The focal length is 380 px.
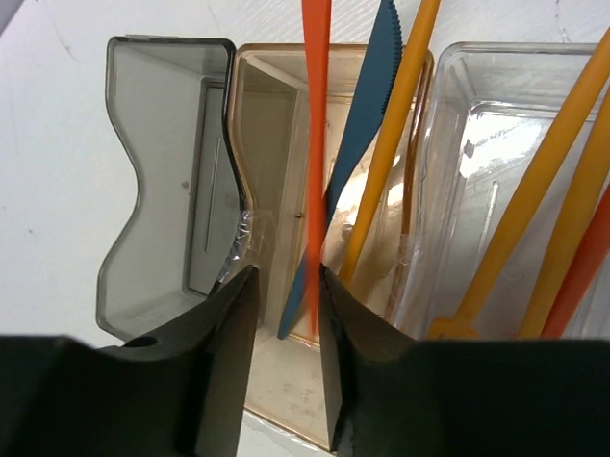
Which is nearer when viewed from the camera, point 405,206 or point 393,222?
point 405,206

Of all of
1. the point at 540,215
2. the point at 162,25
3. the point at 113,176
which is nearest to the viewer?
the point at 540,215

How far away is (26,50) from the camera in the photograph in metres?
0.331

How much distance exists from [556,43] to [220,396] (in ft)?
0.420

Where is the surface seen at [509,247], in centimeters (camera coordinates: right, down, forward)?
(7.7, 0.7, 14.0)

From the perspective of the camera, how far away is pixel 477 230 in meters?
0.179

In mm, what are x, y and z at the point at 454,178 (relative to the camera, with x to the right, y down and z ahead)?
(72, -24, 182)

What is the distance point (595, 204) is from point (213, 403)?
12.7 cm

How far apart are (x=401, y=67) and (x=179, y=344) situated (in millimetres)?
108

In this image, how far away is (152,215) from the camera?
23.7 centimetres

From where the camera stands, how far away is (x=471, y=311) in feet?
0.541

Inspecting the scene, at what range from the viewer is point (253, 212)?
7.45 inches

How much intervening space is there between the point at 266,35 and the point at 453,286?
0.175 metres

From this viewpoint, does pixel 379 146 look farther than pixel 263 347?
No

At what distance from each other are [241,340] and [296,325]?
13.5 cm

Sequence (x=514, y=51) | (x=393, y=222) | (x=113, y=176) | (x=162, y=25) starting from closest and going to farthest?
(x=514, y=51) → (x=393, y=222) → (x=162, y=25) → (x=113, y=176)

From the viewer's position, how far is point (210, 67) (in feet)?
0.684

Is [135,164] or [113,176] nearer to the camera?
[135,164]

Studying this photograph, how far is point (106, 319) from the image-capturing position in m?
0.219

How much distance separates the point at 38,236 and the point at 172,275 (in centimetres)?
18.9

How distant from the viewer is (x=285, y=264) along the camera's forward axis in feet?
0.751

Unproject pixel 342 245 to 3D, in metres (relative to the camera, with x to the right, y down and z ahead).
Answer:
(0.021, 0.010, 0.213)

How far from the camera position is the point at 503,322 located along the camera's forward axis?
177mm
